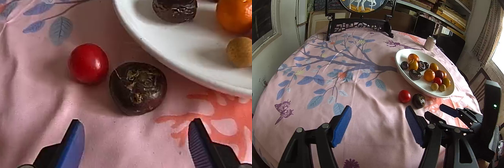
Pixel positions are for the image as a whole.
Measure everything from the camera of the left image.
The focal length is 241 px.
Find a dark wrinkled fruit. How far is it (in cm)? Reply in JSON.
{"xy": [138, 87], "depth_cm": 16.2}
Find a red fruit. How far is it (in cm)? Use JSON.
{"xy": [88, 62], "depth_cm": 17.7}
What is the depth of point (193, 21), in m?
0.226
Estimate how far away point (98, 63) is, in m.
0.178
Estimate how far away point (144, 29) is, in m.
0.206
